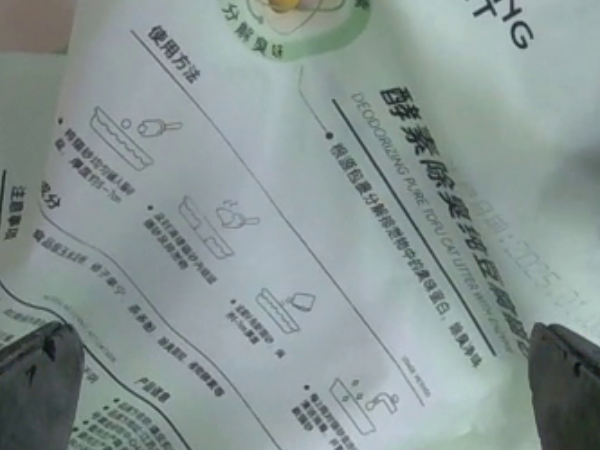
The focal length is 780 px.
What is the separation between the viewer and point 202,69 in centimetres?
20.7

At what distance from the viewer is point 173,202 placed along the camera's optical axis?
0.226 m

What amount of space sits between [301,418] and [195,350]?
47mm

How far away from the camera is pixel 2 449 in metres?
0.110

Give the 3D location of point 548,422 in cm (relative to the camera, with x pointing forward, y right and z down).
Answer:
(13.5, 4.3, 3.4)

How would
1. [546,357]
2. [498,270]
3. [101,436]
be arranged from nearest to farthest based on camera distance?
[546,357] < [498,270] < [101,436]

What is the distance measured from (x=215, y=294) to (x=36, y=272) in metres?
0.055

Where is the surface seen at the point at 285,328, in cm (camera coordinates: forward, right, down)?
(26.4, -0.5, 3.5)

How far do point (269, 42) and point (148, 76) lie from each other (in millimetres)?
35

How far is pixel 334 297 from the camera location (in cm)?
26.2

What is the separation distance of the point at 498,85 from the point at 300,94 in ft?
0.183

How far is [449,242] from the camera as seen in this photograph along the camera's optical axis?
0.249 metres

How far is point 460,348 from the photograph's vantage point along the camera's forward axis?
0.276 metres

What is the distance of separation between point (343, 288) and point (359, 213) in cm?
2.9

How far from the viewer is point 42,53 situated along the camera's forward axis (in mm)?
346

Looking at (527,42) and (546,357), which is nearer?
(546,357)

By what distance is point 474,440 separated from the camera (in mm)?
304

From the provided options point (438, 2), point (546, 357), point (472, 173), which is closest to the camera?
point (546, 357)

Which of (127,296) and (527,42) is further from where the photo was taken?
(127,296)

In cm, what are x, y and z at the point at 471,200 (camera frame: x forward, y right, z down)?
(22.8, 5.0, -0.7)

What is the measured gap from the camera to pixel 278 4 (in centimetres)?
21.1

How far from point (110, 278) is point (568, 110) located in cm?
13.8
